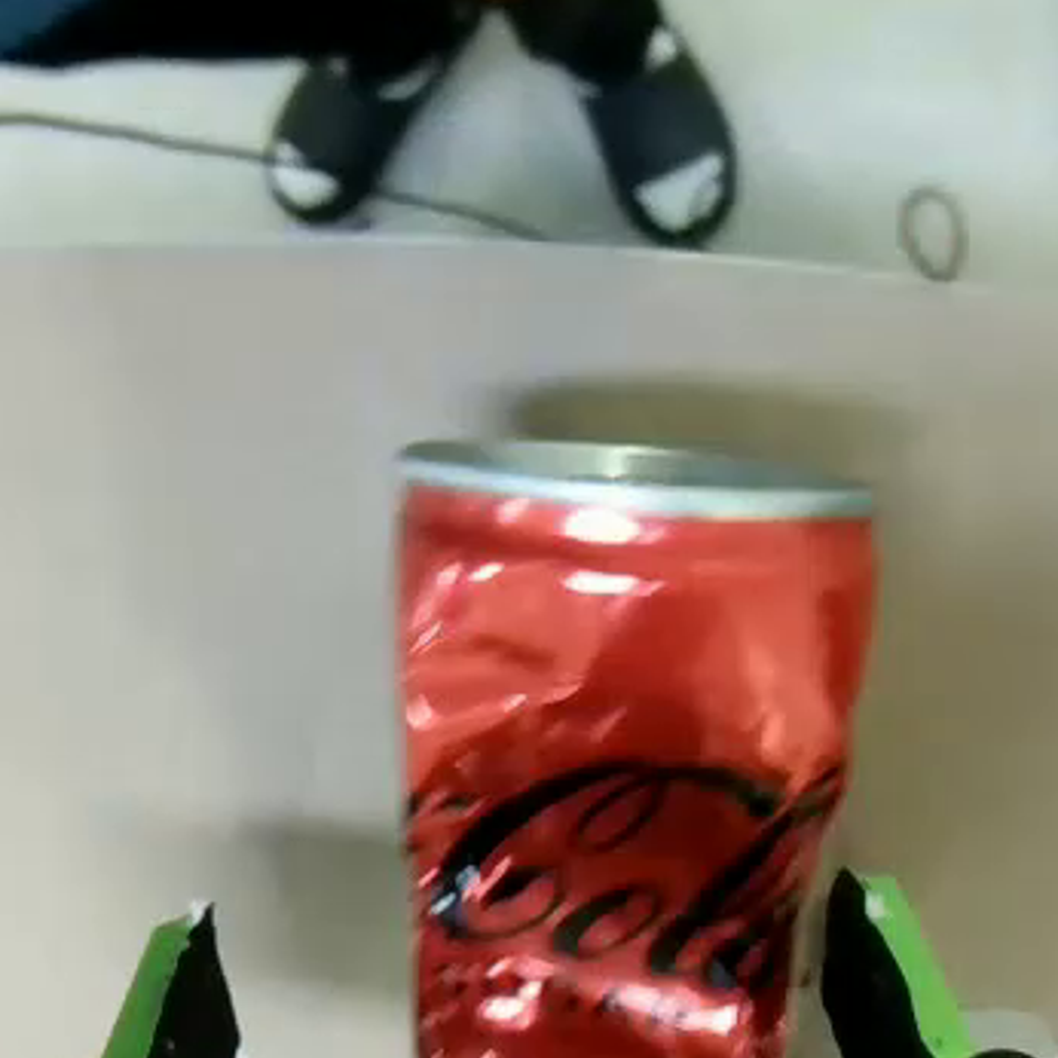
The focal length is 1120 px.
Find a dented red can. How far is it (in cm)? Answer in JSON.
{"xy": [628, 741], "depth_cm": 10.4}
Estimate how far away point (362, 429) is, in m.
0.147
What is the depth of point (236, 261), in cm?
14.5
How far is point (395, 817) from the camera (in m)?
0.161
